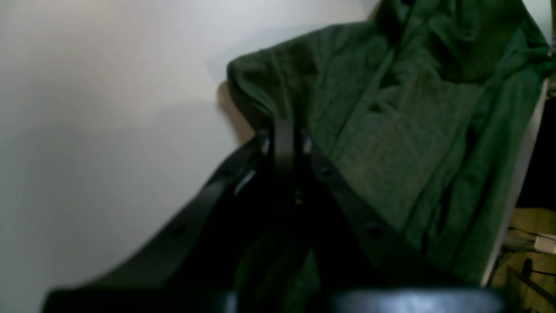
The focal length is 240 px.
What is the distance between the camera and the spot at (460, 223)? Roughly 178 mm.
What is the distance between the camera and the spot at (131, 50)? Roughly 97 mm.
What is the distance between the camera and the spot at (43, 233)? Roughly 84 mm.
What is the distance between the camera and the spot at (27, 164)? Roughly 82 mm.
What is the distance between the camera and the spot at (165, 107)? Roughly 102 mm.
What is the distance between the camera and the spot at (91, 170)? Roughly 91 mm.
